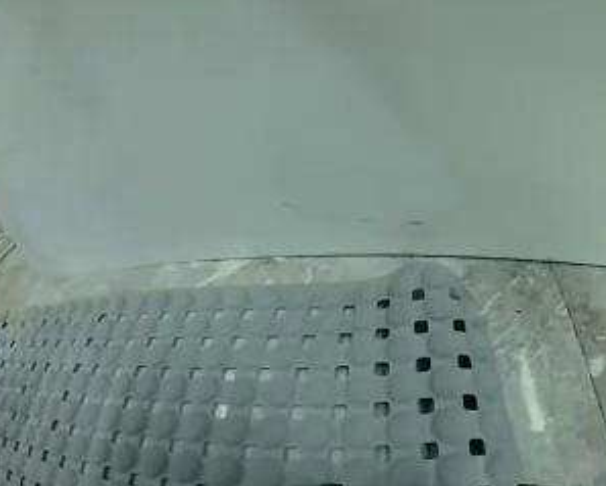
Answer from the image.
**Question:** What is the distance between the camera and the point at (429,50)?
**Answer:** 0.170 m

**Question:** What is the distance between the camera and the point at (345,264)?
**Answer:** 0.279 m

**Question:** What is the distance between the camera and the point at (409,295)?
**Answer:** 0.227 m

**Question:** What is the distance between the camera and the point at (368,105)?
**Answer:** 0.204 m

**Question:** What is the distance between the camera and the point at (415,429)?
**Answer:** 0.150 m

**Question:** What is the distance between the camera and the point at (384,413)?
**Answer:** 0.164 m

